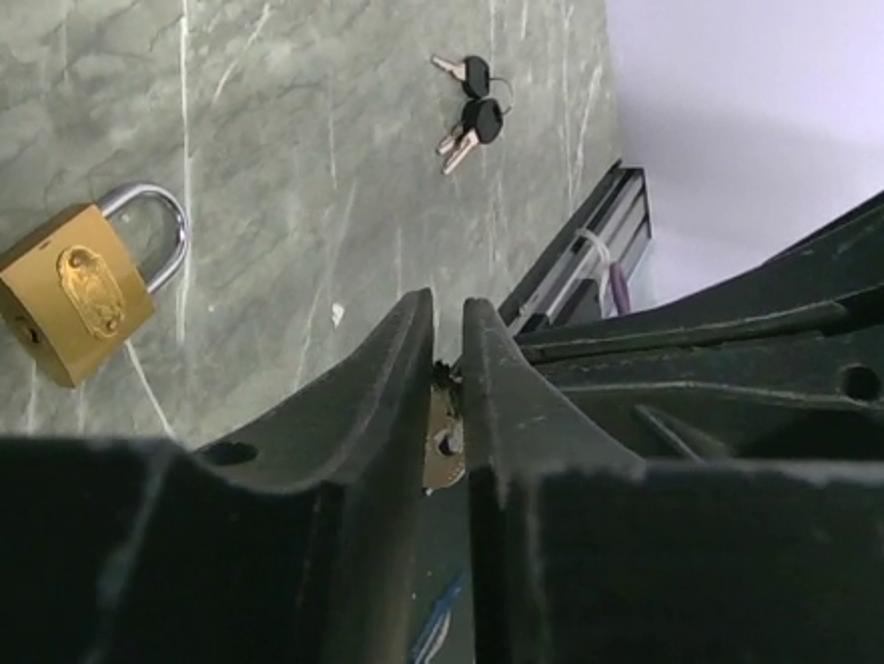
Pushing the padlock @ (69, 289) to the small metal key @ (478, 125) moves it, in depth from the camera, farther
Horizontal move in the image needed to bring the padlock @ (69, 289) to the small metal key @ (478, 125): right.
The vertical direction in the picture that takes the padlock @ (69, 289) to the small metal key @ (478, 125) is up.
